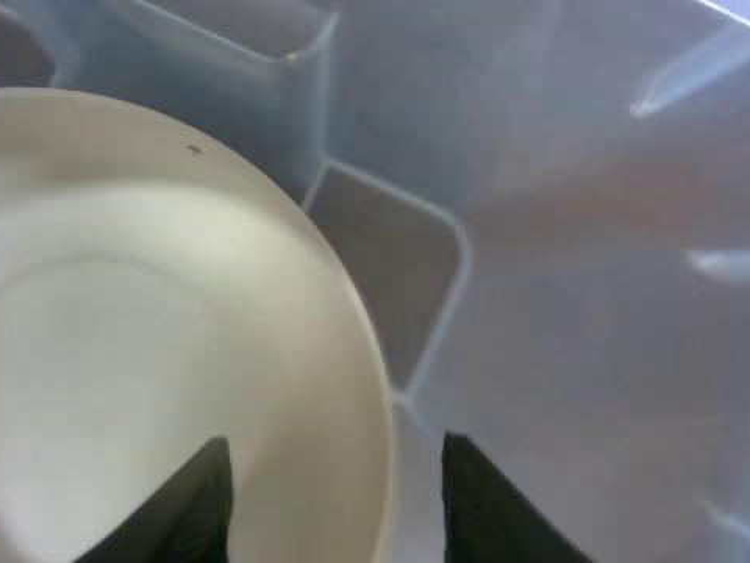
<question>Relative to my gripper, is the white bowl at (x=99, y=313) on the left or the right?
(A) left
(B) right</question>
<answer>(A)</answer>
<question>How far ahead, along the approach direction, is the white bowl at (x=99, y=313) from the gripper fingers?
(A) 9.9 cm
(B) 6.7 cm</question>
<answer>(A)</answer>
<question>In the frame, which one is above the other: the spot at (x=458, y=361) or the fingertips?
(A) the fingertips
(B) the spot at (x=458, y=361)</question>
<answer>(B)</answer>
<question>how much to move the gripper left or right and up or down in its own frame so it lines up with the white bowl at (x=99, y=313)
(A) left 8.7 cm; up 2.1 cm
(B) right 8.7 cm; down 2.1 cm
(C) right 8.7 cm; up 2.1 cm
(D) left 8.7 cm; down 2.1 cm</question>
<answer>(D)</answer>
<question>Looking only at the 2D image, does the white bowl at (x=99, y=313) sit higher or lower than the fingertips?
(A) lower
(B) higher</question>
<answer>(B)</answer>
